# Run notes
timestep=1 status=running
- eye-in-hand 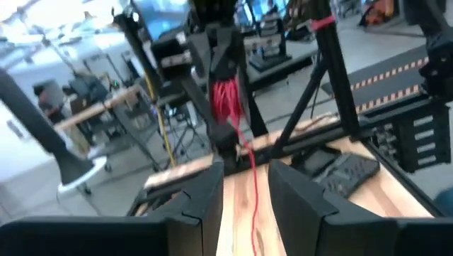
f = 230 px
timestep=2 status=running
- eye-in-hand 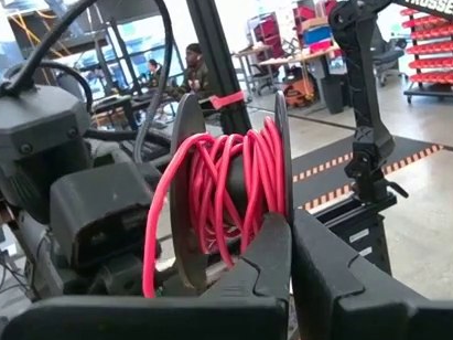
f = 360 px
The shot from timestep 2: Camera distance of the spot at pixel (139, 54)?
509 cm
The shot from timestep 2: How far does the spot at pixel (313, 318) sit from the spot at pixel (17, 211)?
23 cm
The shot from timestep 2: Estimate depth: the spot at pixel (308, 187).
282 cm
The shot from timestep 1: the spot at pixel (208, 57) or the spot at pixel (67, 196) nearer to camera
the spot at pixel (208, 57)
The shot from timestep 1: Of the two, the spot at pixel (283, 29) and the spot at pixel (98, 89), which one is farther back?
the spot at pixel (98, 89)
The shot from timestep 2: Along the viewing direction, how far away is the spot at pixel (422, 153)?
274 cm
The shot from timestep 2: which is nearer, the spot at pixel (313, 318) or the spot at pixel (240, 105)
the spot at pixel (313, 318)
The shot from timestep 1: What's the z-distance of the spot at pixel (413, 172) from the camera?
67 cm
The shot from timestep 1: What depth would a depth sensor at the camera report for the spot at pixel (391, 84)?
237 cm
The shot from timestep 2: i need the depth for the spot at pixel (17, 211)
25 cm
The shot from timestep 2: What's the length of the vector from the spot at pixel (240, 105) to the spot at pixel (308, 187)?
233 cm
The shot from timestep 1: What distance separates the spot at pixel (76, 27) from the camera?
450 cm
